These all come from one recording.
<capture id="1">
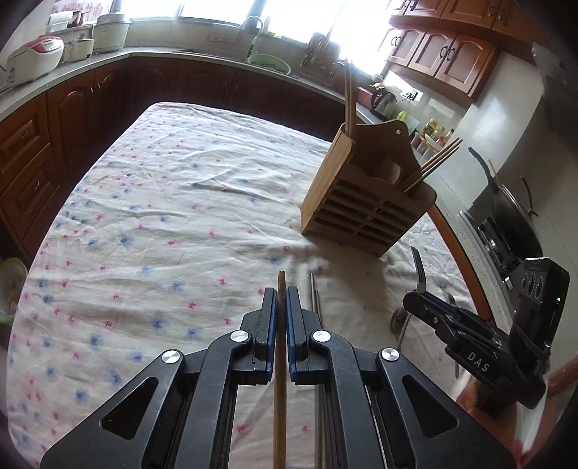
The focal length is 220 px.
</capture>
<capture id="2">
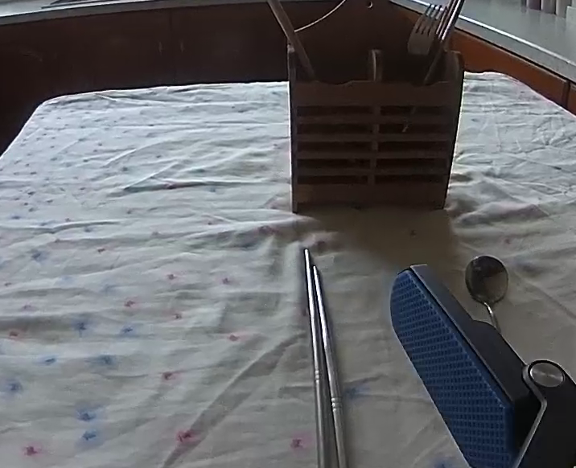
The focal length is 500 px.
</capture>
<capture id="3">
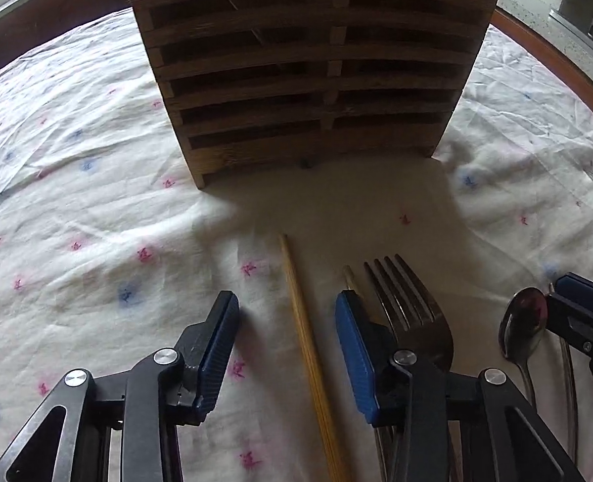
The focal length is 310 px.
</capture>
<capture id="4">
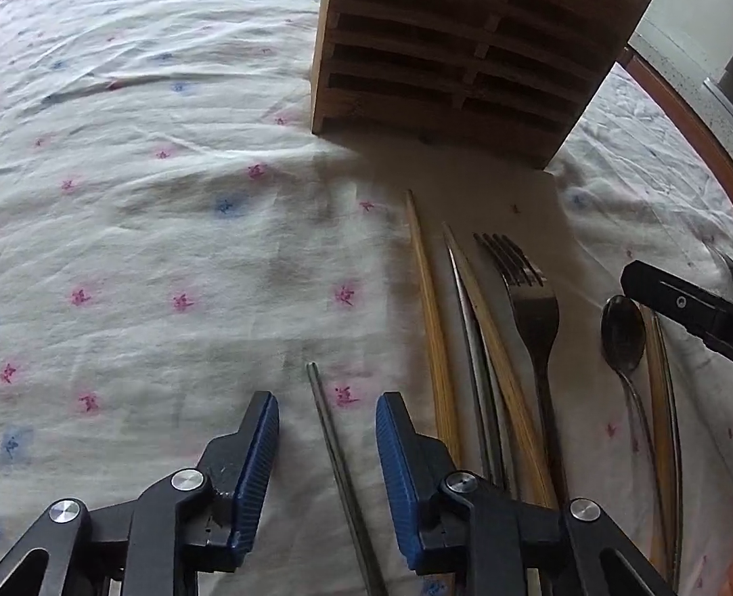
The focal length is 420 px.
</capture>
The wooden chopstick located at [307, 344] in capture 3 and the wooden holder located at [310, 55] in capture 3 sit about 111 mm from each other.
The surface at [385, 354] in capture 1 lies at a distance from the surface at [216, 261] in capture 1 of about 191 mm.
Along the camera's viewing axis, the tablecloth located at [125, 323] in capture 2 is 309 mm out.
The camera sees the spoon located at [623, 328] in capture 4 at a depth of 164 mm.
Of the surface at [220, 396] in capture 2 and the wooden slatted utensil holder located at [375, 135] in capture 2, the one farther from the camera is the wooden slatted utensil holder located at [375, 135] in capture 2.
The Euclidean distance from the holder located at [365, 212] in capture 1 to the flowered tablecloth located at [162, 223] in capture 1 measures 242 mm.
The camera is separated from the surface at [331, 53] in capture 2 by 417 mm.
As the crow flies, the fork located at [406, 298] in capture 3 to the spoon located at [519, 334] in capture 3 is 60 mm.
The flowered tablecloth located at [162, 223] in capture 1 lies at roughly 226 mm from the camera.
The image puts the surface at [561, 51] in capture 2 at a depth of 766 mm.
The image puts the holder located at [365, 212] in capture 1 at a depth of 265 mm.
